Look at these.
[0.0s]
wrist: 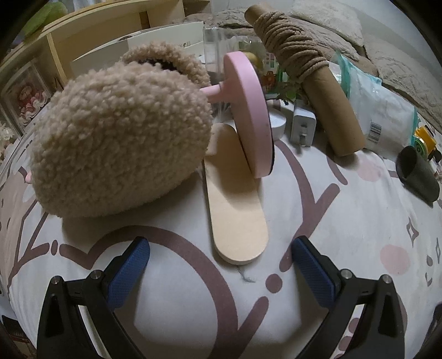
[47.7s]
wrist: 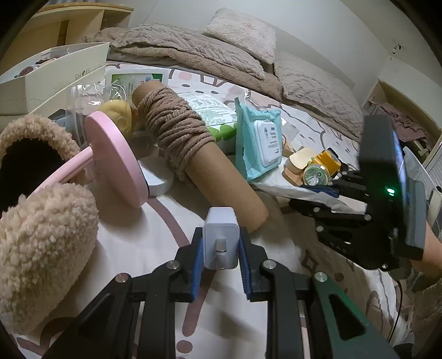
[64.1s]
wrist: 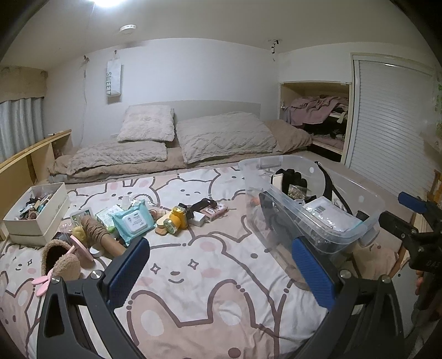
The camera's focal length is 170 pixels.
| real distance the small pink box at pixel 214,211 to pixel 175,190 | 0.247 m. |
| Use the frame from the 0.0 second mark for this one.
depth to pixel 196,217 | 0.115 m. |
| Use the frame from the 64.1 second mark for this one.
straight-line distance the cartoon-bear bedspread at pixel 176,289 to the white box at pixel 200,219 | 0.256 m. |
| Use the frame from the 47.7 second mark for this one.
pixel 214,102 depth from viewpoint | 0.256 m. |
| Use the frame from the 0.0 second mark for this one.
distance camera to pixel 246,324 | 0.072 m. |
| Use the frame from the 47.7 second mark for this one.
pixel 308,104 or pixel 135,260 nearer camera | Pixel 135,260. |
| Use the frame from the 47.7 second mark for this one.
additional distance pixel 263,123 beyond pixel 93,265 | 0.106 m. |
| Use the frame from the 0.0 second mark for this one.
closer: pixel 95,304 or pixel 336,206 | Pixel 95,304. |
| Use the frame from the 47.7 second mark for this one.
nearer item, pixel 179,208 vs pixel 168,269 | Pixel 168,269. |
